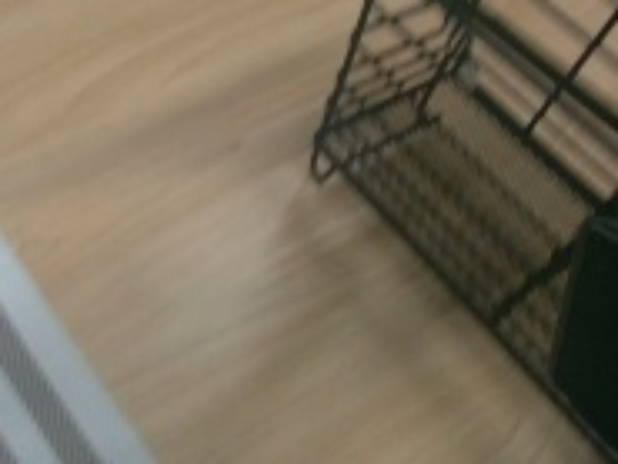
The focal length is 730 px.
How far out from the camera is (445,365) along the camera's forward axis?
0.923ft

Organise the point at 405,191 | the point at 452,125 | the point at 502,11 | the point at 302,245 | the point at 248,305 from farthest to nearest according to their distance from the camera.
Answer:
the point at 502,11
the point at 452,125
the point at 405,191
the point at 302,245
the point at 248,305

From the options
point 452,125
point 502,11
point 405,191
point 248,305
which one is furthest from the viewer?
point 502,11

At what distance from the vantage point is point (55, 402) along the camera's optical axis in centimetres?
23.6

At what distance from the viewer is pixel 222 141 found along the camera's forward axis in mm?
316

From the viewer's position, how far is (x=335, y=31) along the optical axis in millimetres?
370

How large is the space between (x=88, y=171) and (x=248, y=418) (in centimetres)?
12.1

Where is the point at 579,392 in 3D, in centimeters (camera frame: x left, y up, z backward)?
(-3.2, -1.9, -9.5)

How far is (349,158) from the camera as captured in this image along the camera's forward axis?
0.321 metres

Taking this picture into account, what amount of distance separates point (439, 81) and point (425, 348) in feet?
0.438

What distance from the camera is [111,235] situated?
278 mm

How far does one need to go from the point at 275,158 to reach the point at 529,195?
109 millimetres

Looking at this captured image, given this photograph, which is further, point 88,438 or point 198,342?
point 198,342

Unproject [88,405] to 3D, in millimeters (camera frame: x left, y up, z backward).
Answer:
(75, -59, -239)

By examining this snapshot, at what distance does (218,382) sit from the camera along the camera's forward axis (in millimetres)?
256

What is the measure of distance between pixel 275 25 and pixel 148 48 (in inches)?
2.62

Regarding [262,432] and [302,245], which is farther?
[302,245]

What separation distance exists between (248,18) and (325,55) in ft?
0.141

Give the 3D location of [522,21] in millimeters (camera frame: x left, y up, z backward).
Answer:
(-107, 109, -400)

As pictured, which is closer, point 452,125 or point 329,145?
point 329,145

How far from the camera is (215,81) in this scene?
1.097 ft

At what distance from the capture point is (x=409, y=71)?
0.362 metres
